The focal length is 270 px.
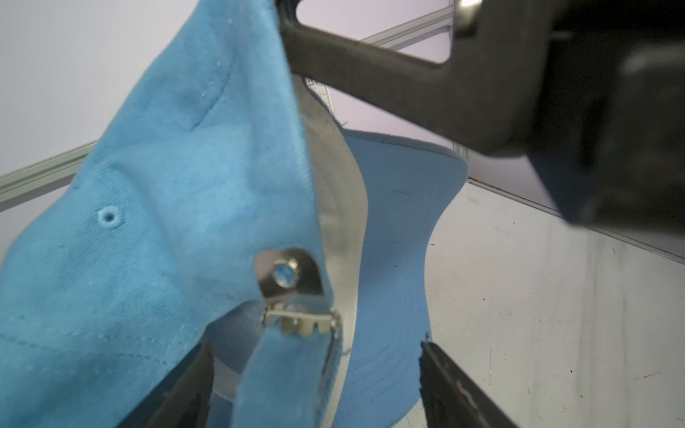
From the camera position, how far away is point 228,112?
0.08 metres

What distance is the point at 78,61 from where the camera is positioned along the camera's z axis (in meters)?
0.36

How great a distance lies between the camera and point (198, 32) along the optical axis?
0.08 metres

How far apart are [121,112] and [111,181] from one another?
0.077 feet

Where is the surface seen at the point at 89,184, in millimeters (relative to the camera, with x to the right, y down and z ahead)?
(-91, -10, 90)

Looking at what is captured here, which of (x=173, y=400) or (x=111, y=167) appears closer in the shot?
(x=173, y=400)

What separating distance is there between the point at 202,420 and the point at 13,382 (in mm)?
59

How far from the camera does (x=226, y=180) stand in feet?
0.26

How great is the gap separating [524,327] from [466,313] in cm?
7.9

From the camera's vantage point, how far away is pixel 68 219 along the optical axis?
0.09 m

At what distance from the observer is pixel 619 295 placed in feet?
1.53

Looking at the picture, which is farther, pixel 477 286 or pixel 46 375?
pixel 477 286

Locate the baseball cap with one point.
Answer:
(172, 234)

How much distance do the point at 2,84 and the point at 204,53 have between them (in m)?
0.51

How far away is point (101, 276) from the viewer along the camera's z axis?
9.1 centimetres

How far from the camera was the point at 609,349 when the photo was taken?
413 mm

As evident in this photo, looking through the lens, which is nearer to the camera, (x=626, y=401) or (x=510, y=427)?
(x=510, y=427)

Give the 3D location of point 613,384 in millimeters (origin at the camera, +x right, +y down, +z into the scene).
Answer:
(339, 200, 382)
